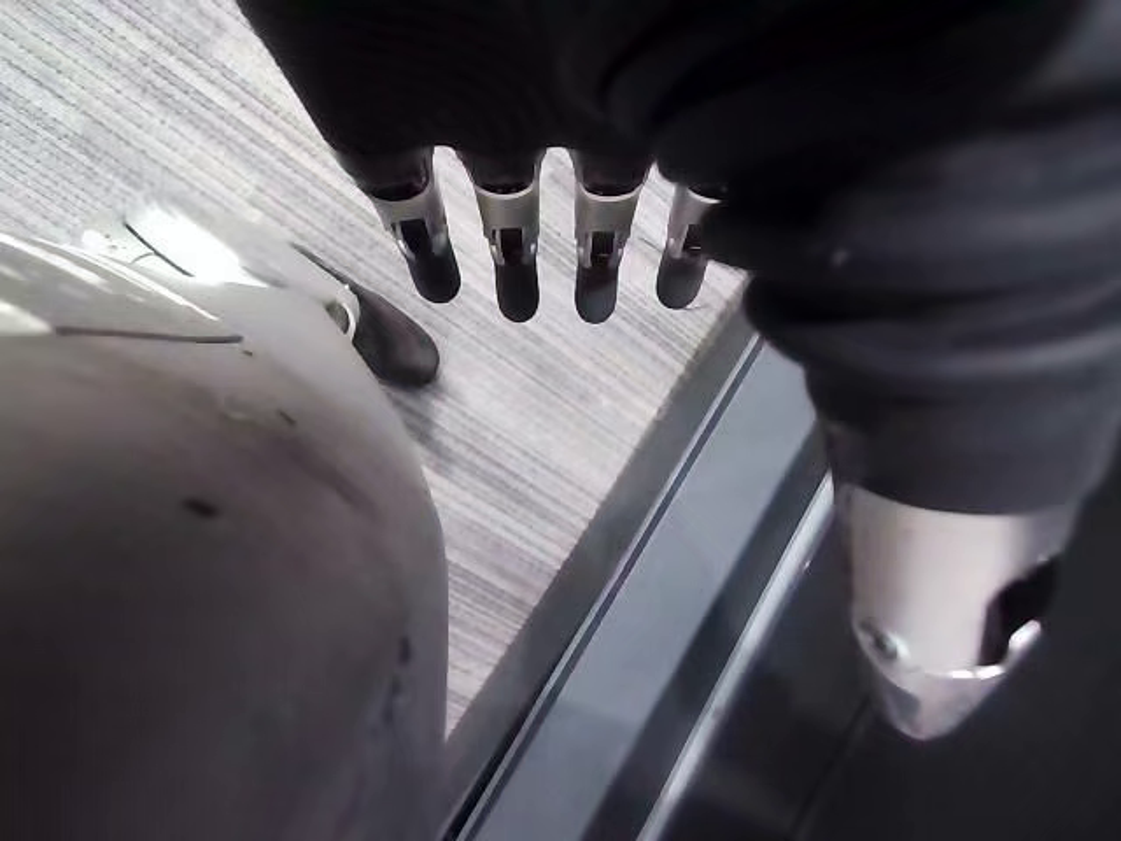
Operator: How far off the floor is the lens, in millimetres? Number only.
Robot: 587
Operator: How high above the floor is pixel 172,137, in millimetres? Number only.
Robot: 0
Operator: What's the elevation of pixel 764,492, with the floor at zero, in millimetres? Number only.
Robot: 143
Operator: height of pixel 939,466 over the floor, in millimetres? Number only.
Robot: 535
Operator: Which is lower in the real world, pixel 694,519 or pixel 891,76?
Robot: pixel 694,519
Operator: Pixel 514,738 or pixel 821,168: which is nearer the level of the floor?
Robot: pixel 514,738
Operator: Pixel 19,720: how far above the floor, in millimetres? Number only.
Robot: 518
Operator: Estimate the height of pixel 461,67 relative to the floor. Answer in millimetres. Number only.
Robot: 511
